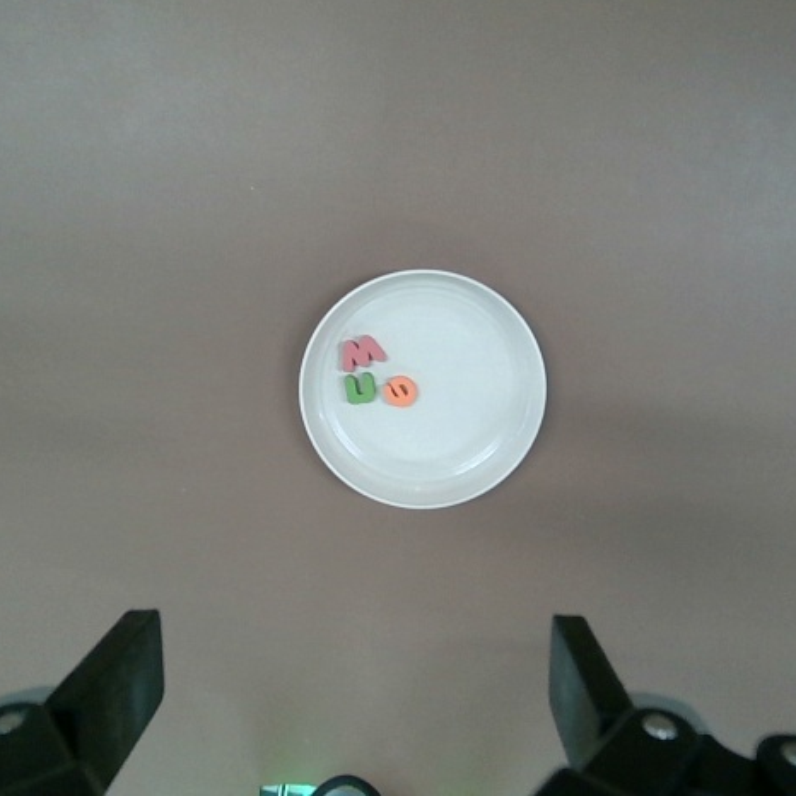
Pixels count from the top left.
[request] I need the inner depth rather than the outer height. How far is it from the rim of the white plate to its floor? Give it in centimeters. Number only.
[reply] 1.9
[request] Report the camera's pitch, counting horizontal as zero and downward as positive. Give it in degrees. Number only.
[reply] 76
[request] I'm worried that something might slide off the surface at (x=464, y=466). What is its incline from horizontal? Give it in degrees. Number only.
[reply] 23
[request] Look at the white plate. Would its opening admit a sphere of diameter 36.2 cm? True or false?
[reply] False.
